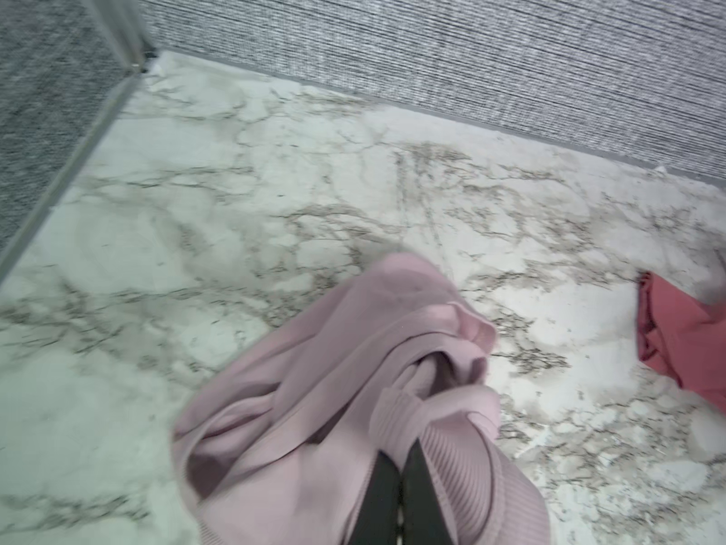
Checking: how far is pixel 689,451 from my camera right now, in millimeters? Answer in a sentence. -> Seen from the camera, pixel 689,451 lies at a depth of 273 millimetres.
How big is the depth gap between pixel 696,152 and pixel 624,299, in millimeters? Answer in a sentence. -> The difference in camera distance, pixel 696,152 minus pixel 624,299, is 102 millimetres.
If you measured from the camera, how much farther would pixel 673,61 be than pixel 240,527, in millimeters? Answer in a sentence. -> Pixel 673,61 is farther from the camera than pixel 240,527 by 150 millimetres.
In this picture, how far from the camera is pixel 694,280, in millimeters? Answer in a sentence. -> Measured from the camera, pixel 694,280 is 359 millimetres away.
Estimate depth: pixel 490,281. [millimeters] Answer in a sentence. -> From the lens, pixel 490,281 is about 338 millimetres away.
